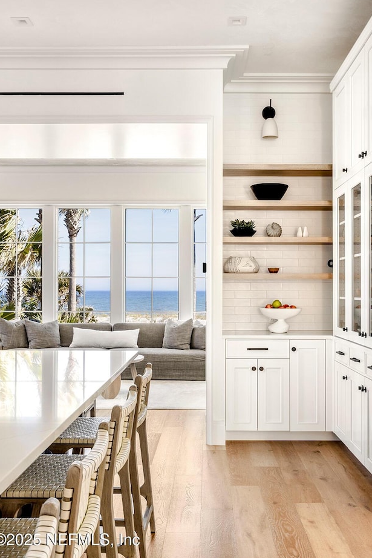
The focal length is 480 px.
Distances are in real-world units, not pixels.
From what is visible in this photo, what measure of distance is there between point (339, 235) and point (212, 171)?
112cm

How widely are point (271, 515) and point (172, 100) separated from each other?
119 inches

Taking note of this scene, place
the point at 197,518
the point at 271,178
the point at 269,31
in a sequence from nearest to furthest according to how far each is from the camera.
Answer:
the point at 197,518
the point at 269,31
the point at 271,178

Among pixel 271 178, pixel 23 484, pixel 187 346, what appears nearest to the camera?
pixel 23 484

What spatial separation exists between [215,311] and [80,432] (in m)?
1.96

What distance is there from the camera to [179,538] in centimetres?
238

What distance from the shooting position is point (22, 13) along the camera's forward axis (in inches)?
129

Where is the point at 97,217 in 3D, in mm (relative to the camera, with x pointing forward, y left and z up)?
(7457, 1364, 949)

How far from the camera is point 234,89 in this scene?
428cm

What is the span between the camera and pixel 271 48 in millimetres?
3723

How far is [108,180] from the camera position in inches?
285

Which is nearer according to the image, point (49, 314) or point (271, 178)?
point (271, 178)

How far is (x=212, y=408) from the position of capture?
3.80 meters

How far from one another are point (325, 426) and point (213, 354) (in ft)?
3.51

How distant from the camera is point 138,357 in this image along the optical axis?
301 cm

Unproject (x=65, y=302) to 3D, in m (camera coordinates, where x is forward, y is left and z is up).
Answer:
(7.47, 1.86, -0.36)

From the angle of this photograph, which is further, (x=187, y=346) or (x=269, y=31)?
(x=187, y=346)

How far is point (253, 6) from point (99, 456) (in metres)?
3.08

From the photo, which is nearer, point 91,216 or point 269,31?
point 269,31

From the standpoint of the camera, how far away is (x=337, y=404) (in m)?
3.73

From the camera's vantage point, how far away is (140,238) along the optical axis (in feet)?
24.7

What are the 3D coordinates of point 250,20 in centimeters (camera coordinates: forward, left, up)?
(336, -45, 180)

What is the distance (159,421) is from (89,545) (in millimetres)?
3285
